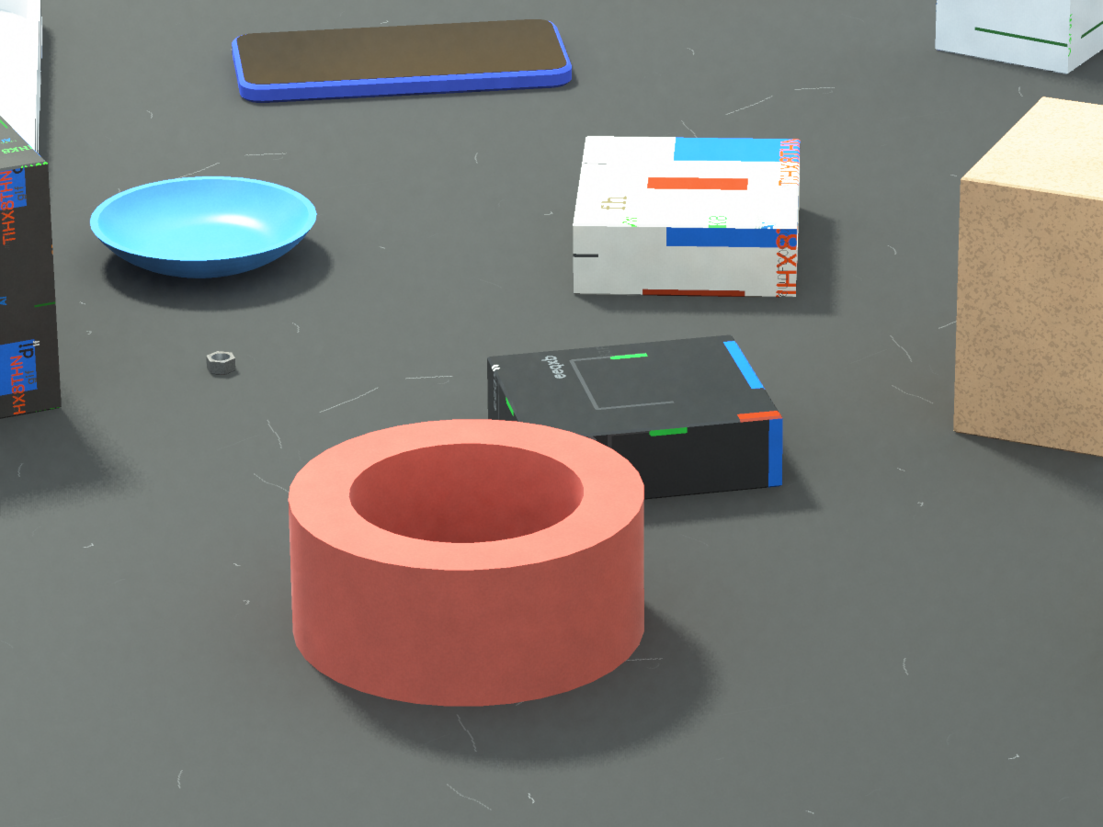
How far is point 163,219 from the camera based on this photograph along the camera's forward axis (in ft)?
6.202

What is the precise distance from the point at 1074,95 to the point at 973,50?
0.061 meters

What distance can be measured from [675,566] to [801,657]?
78 mm

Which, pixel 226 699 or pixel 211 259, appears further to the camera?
pixel 211 259

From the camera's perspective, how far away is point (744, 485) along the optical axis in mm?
1671

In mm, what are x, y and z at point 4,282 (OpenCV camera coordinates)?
(-194, -47, 1712)

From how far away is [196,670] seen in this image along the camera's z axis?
1.551 meters

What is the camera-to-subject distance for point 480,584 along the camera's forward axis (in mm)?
1509

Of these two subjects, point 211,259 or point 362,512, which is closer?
point 362,512

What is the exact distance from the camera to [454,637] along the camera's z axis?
4.976ft

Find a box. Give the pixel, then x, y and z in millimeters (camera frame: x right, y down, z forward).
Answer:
(687, 217), at (52, -74, 1826)

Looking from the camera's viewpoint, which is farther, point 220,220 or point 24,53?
point 24,53

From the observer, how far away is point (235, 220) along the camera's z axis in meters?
1.892

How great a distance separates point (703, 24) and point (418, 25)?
0.414 ft

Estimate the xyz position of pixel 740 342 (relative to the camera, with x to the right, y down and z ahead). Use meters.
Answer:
(0.070, -0.026, 1.790)

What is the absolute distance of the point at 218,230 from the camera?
188.6cm

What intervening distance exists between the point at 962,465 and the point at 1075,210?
99 mm

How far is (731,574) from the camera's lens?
1.611 metres
